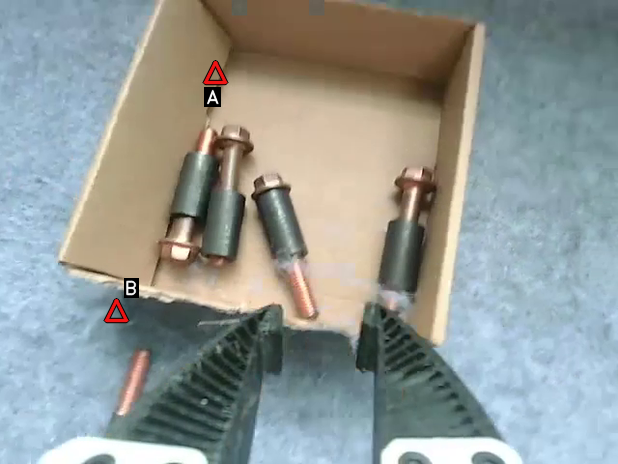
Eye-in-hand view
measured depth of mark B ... 21.9 centimetres
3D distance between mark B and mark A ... 13.7 centimetres
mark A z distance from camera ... 24.1 centimetres
